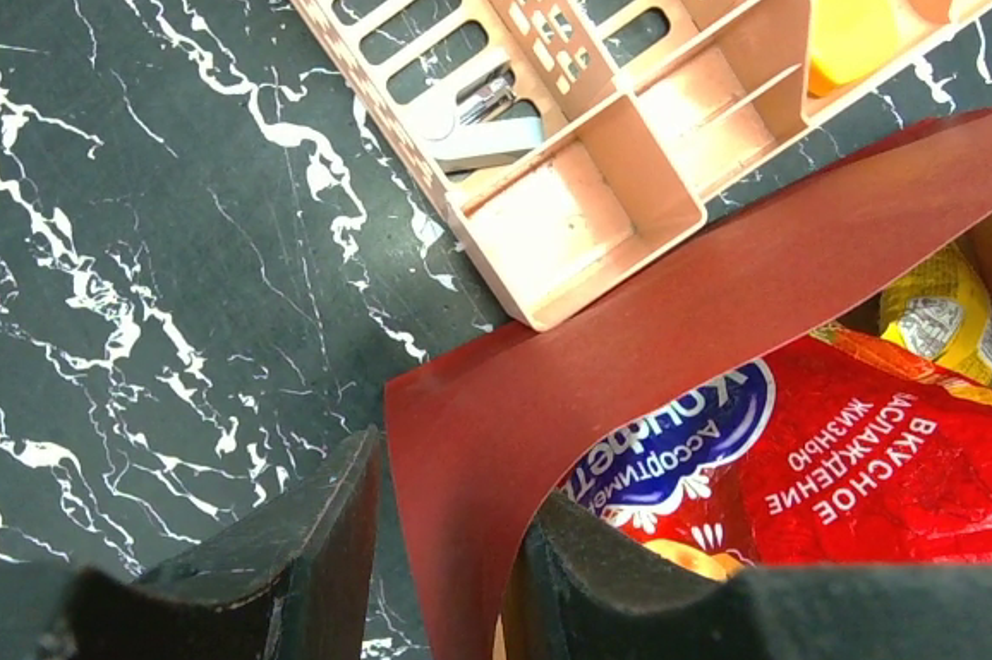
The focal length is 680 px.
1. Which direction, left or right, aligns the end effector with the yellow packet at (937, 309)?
right
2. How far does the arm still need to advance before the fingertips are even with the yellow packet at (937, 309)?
around 0.133 m
